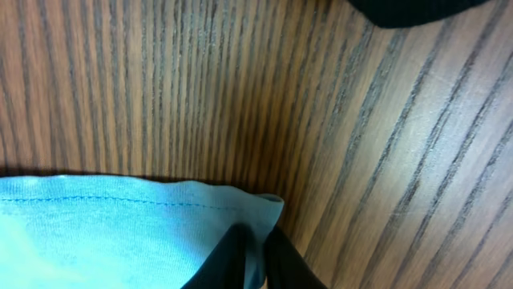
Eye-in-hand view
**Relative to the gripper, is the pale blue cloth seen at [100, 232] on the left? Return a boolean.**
True

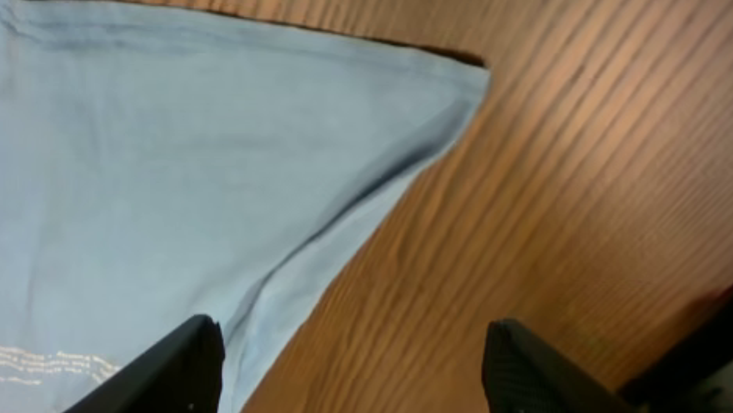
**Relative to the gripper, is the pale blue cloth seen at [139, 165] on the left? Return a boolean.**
True

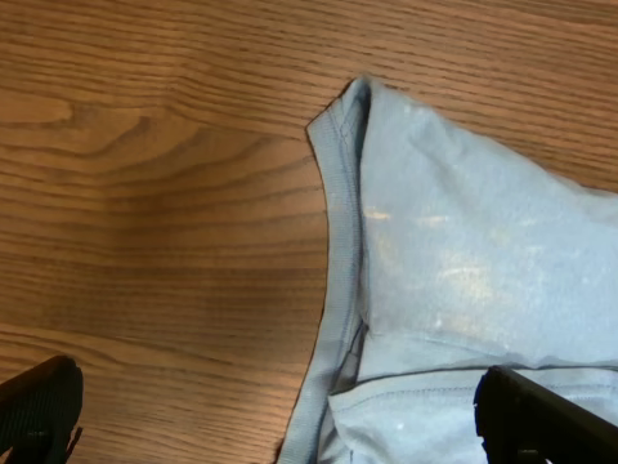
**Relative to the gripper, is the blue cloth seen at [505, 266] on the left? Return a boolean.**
False

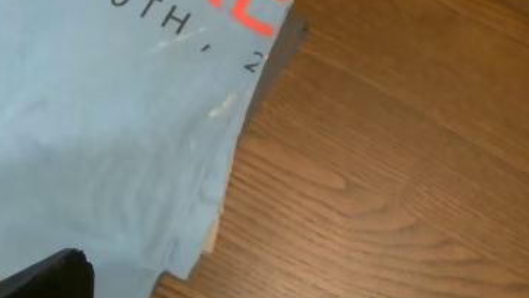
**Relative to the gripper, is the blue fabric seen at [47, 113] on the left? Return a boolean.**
True

